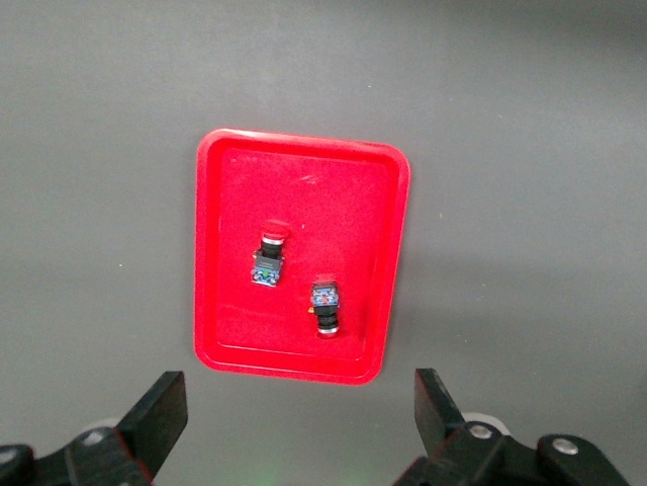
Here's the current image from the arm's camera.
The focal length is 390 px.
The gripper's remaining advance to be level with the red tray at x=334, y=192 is 36 centimetres.
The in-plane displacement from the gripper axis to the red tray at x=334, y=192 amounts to 2 centimetres to the right and 10 centimetres up.
